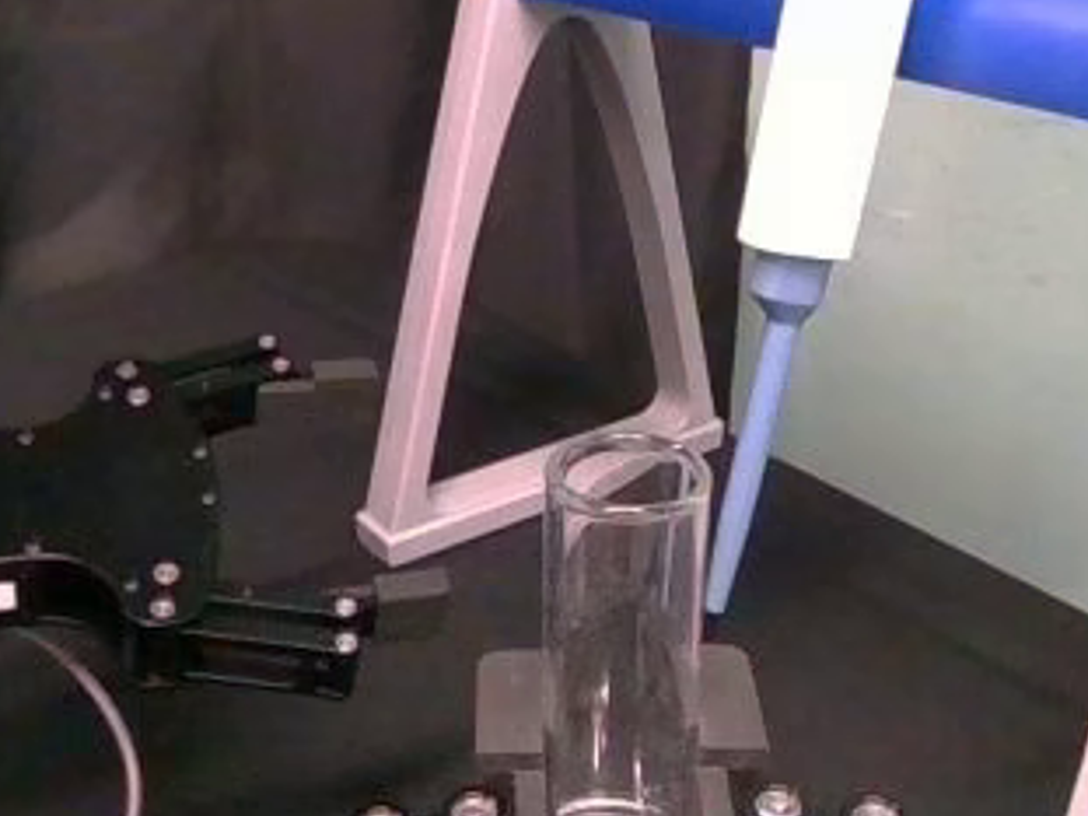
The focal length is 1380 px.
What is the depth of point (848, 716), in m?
0.434
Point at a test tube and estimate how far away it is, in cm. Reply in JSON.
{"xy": [624, 513], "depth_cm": 13.3}
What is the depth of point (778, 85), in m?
0.328
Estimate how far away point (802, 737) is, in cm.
42.4
